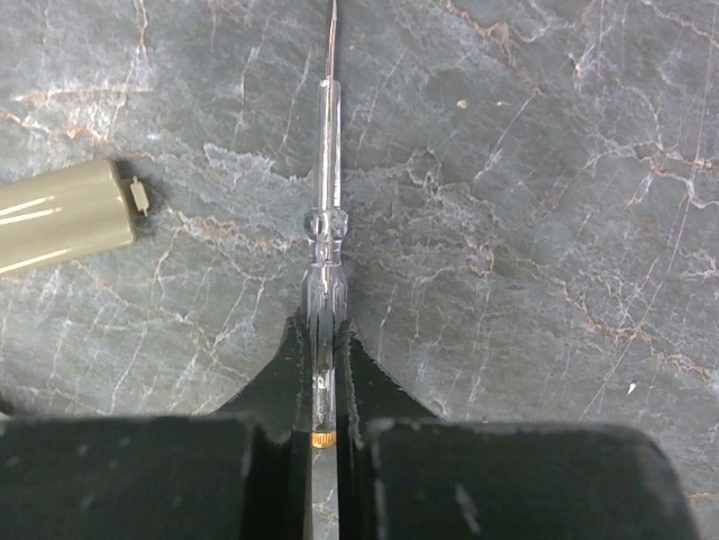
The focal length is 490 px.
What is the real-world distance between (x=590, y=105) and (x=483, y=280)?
0.209ft

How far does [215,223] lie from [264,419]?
81 mm

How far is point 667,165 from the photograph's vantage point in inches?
6.52

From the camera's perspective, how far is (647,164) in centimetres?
16.4

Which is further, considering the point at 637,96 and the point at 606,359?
the point at 606,359

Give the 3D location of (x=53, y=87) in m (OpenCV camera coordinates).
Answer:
(-0.082, -0.049, 0.126)

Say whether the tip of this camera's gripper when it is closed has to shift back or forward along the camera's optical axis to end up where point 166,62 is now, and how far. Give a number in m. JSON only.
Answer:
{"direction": "back", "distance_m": 0.019}

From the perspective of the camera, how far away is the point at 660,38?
15.5 cm

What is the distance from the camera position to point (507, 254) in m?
0.162

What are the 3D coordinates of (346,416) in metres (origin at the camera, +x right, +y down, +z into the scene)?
(-0.002, 0.023, 0.077)

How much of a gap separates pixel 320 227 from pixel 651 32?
0.390ft

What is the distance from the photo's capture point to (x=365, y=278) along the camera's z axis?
154 mm

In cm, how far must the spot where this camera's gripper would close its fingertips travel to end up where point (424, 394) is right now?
4.5

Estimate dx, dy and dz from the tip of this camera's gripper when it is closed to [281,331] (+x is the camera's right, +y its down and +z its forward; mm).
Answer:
(-15, 2, 4)

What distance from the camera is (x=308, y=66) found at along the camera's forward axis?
0.137 meters

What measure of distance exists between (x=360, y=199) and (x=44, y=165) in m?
0.090

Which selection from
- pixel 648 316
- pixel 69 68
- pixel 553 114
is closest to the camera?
pixel 69 68

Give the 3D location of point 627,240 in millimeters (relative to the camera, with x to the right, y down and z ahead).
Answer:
(90, -10, 169)

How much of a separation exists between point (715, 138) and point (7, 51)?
215 millimetres

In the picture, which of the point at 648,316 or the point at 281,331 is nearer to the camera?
the point at 281,331

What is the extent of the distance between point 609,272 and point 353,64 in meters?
0.110

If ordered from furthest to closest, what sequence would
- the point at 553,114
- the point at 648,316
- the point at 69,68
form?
1. the point at 648,316
2. the point at 553,114
3. the point at 69,68

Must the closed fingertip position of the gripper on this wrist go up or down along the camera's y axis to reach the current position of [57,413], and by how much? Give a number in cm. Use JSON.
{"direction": "down", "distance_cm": 2.7}

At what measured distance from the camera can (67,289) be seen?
0.452ft

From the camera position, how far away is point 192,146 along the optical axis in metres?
0.136

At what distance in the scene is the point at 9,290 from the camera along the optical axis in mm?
135

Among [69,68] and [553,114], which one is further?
[553,114]
